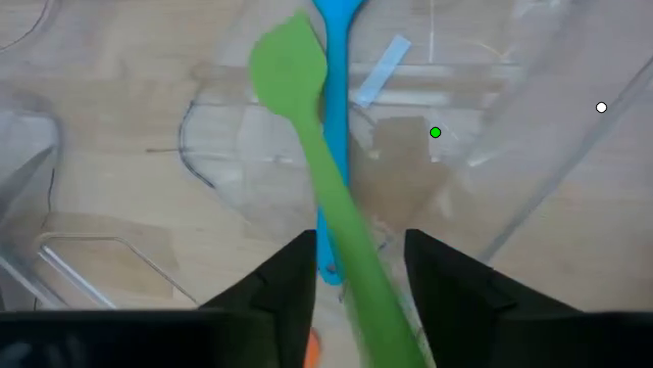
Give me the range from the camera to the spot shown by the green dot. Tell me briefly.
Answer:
17.3 centimeters.
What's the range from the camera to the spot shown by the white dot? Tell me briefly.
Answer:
Roughly 15.6 centimeters from the viewpoint.
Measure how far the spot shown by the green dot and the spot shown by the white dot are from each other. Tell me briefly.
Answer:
About 7.7 centimeters, straight-line.
